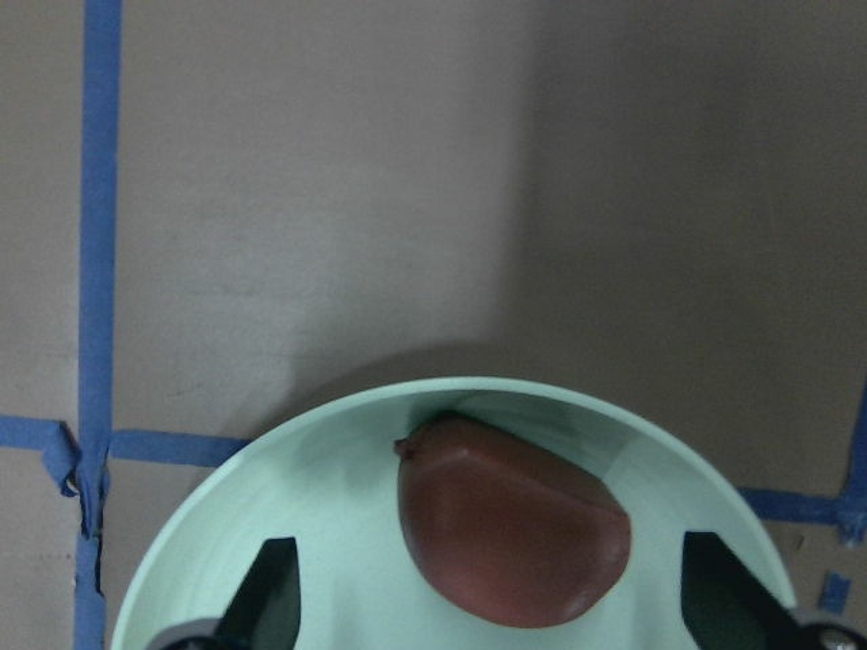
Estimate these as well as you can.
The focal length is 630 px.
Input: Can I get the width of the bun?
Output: approximately 6.1cm
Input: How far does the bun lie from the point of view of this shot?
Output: approximately 15.3cm
